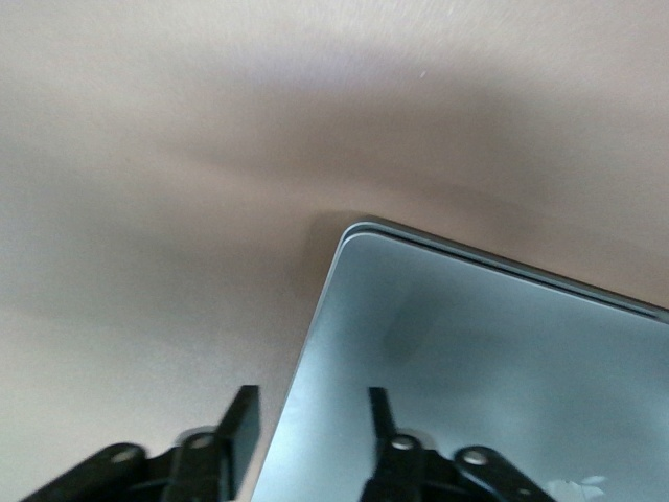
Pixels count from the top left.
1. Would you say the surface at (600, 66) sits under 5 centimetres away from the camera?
no
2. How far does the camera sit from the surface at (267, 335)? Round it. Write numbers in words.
eighteen centimetres
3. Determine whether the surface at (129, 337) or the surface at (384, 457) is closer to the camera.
the surface at (384, 457)
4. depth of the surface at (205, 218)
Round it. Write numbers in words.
fifteen centimetres
